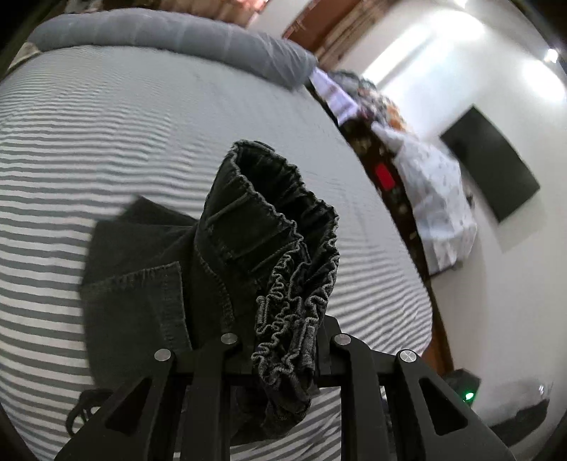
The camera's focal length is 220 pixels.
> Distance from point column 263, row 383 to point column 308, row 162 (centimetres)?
53.4 cm
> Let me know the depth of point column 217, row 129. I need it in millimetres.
394 mm
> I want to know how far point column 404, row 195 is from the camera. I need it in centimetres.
140.9 cm
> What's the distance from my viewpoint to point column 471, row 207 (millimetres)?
1237 mm
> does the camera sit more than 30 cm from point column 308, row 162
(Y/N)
Y
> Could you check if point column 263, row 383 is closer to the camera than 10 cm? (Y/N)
Y
